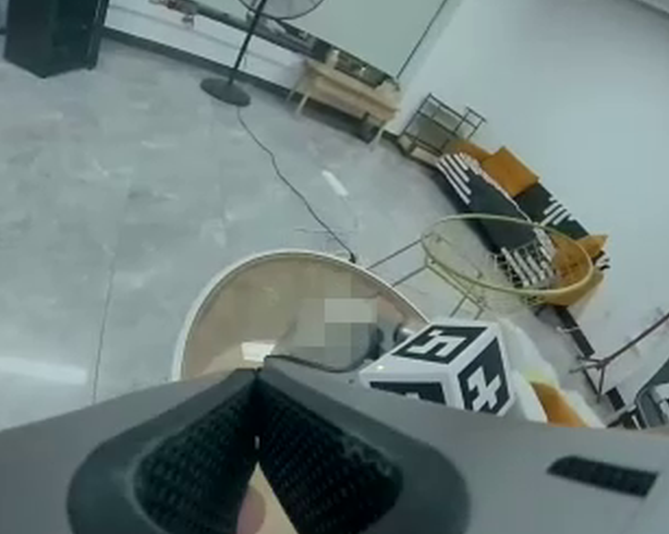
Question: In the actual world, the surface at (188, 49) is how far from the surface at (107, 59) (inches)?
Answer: around 30.5 in

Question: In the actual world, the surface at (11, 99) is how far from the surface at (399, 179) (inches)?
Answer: around 112.0 in

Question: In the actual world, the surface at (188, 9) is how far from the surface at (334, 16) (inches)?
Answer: around 54.0 in

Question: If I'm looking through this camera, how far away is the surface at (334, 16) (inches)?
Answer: around 102.0 in

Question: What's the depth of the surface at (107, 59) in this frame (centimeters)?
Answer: around 163.3 cm

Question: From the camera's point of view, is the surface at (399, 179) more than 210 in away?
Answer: no

